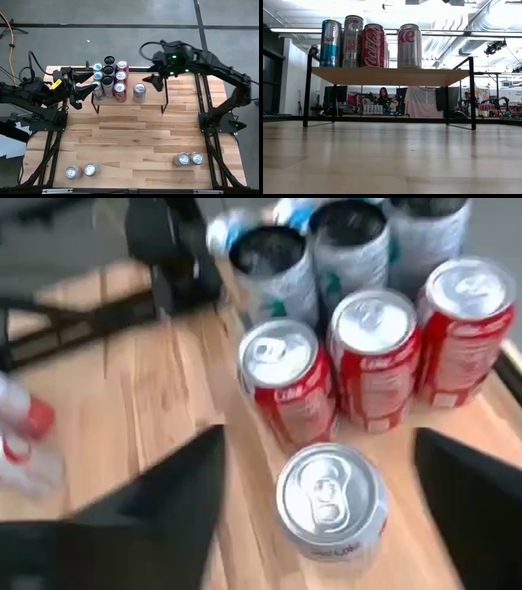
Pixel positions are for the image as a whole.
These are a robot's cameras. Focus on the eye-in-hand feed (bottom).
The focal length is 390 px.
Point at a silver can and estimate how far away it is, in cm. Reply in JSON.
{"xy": [330, 498], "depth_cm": 21.0}
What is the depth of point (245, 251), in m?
0.265
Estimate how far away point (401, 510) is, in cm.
30.7
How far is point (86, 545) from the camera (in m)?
0.043
